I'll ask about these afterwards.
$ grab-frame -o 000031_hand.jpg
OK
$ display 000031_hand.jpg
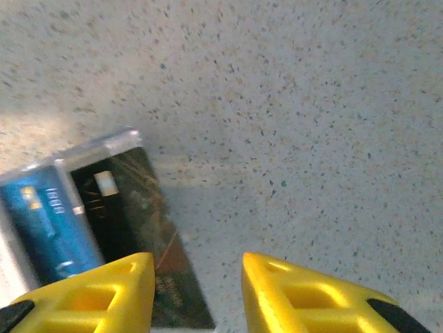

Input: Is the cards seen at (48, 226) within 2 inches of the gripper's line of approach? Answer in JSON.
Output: {"value": false}
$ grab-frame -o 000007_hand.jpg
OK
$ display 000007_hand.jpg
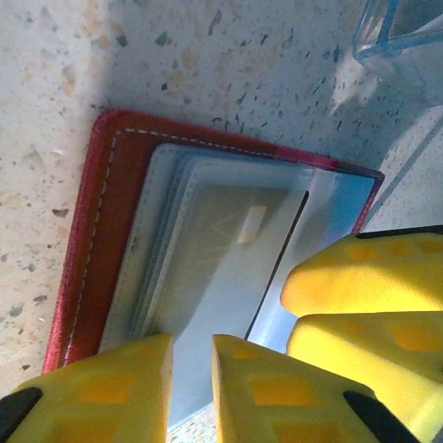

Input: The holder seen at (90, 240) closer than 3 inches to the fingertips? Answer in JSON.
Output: {"value": true}
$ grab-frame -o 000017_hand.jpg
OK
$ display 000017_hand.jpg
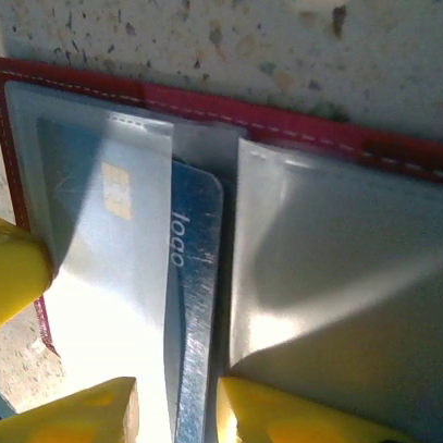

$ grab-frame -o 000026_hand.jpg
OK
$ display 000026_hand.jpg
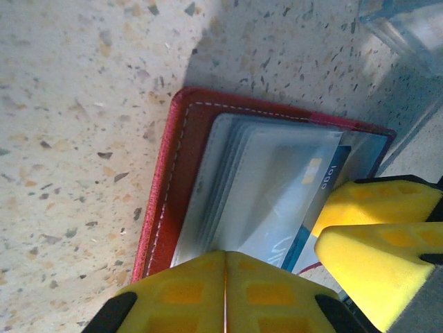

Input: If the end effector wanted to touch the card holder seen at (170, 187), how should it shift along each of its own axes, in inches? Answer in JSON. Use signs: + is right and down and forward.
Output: {"right_in": -0.6, "down_in": -1.4, "forward_in": -0.2}
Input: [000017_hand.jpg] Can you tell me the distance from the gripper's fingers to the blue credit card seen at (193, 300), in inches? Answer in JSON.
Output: {"value_in": 0.9}
